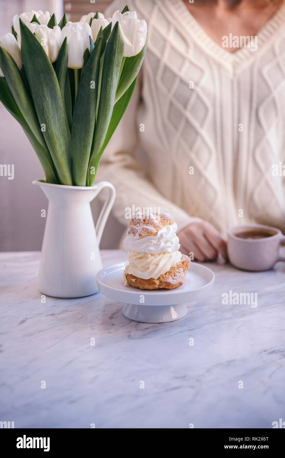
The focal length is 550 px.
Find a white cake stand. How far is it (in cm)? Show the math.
Location: (155, 298)
Edge pixels: (100, 292), (210, 290)
Apparent size = √((210 - 100)² + (292 - 290)²) = 110 px
Physical size ≈ 15.0 cm
Distance = focal length · physical size / apparent size = 550 · 15.0 / 110 = 75.0 cm
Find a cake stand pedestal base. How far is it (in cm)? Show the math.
Location: (154, 313)
Edge pixels: (122, 313), (186, 313)
Apparent size = 186 - 122 = 64 px
Physical size ≈ 8.7 cm
Distance = focal length · physical size / apparent size = 550 · 8.7 / 64 = 74.8 cm
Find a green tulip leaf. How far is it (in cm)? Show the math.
Location: (47, 103)
Edge pixels: (21, 20), (70, 184)
Apparent size = √((70 - 21)² + (184 - 20)²) = 171 px
Physical size ≈ 22.8 cm
Distance = focal length · physical size / apparent size = 550 · 22.8 / 171 = 73.3 cm
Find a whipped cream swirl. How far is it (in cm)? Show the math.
Location: (154, 242)
Edge pixels: (124, 247), (178, 238)
Apparent size = √((178 - 124)² + (247 - 238)²) = 55 px
Physical size ≈ 7.4 cm
Distance = focal length · physical size / apparent size = 550 · 7.4 / 55 = 74.0 cm
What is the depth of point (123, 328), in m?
0.743
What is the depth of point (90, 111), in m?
0.755
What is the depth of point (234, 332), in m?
0.731
